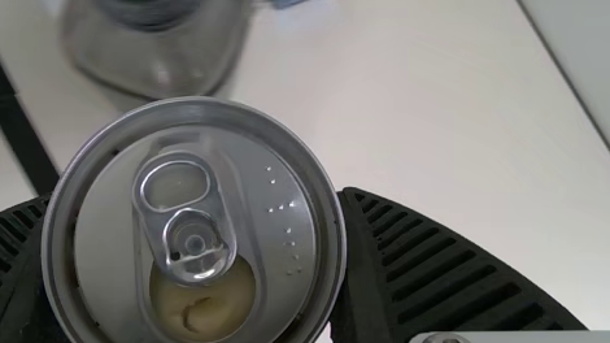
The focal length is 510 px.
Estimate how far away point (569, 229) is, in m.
0.317
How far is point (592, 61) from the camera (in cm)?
31.6
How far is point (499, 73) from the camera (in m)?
0.323
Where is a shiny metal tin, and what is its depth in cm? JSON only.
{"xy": [257, 203], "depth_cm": 9.4}
